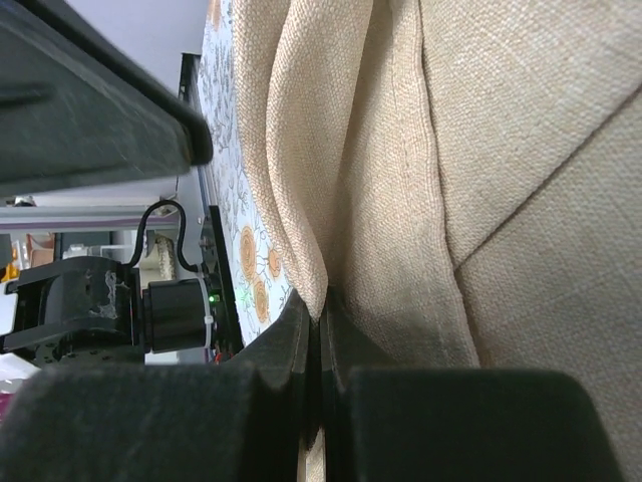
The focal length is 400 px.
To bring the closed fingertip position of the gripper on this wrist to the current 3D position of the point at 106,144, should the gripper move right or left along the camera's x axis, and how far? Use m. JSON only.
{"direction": "left", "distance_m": 0.051}

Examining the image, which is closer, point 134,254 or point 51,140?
point 51,140

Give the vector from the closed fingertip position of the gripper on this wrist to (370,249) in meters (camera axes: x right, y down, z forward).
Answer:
(0.018, -0.018, -0.020)

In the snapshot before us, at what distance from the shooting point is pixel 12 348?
0.26 m

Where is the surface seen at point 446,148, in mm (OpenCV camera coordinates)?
(33, -25, 102)

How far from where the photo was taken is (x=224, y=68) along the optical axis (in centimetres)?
32.5

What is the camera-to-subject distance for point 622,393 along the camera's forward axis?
6.9 centimetres

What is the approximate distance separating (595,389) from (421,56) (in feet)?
0.29

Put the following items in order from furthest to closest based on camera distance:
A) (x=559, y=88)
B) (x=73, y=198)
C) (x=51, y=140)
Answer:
(x=73, y=198), (x=51, y=140), (x=559, y=88)

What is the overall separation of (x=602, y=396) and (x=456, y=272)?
4.1 cm

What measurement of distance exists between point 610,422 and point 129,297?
320mm

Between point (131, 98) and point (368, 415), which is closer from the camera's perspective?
point (368, 415)

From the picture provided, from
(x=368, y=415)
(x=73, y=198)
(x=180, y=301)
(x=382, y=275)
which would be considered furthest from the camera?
(x=73, y=198)

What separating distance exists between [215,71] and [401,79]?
29.6 cm

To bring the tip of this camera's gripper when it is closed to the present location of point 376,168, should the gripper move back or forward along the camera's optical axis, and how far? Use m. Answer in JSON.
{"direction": "back", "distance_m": 0.026}

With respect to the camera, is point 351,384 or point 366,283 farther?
point 366,283

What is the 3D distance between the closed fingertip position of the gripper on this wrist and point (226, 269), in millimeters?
220

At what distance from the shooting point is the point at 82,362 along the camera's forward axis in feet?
0.94

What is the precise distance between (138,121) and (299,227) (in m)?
0.05

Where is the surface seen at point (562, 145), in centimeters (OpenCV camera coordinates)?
(4.7, -2.0, 7.7)

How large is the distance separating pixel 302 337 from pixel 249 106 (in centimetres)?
6.2

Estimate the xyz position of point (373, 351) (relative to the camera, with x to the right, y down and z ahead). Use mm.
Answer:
(11, 23, 86)

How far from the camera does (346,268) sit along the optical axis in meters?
0.14

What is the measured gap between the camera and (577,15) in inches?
2.86

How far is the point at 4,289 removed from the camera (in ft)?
0.99

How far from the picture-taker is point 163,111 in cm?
9.6

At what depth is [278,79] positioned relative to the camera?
0.332ft
